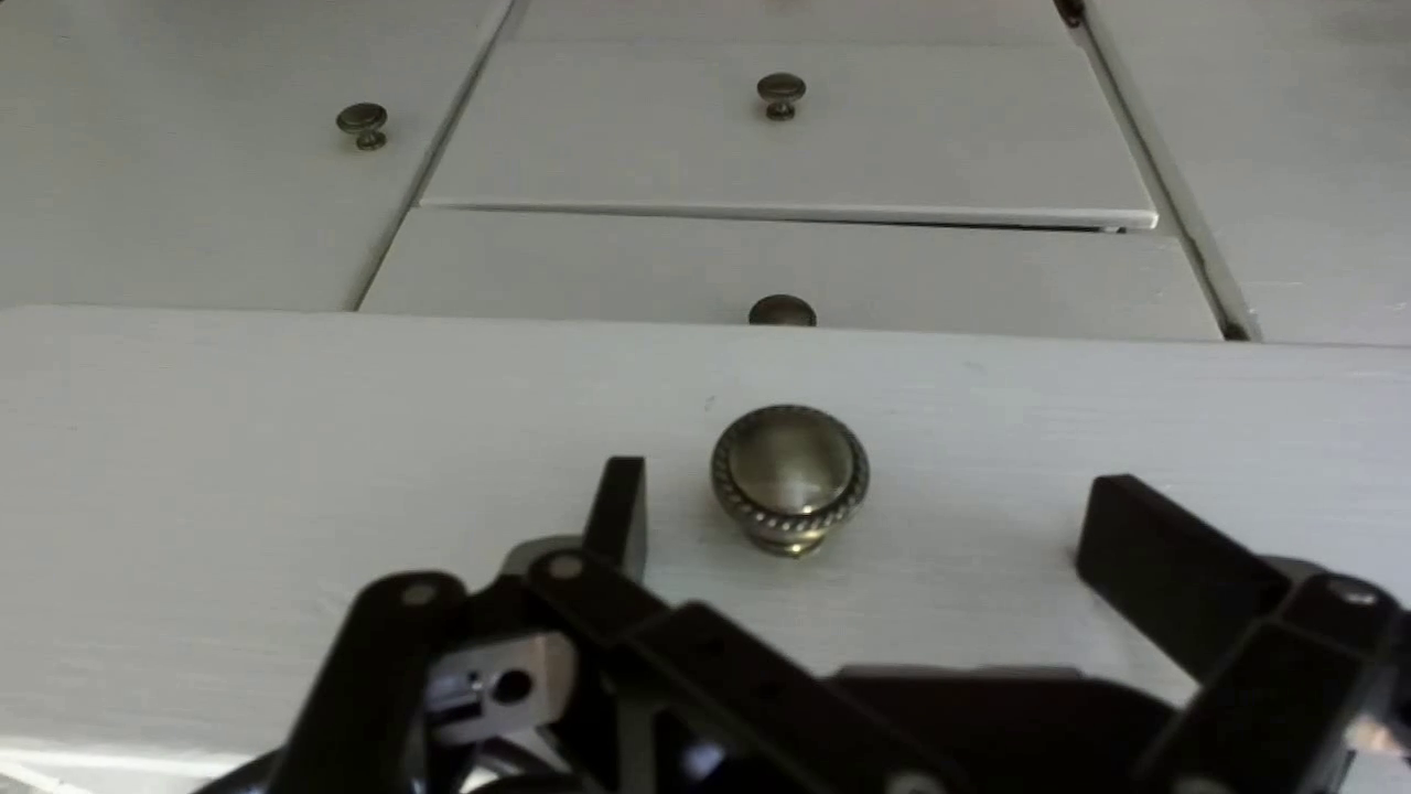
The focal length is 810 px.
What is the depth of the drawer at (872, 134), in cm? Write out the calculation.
Actual size ~ 40.0 cm
Edges: (457, 128), (1122, 138)
Size in pixels = sqrt((1122 - 457)**2 + (138 - 128)**2) = 665 px
Distance from the camera = focal length * actual size / size in pixels = 810 * 40.0 / 665 = 48.7 cm
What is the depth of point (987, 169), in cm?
45.9
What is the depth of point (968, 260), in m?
0.40
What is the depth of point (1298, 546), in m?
0.17
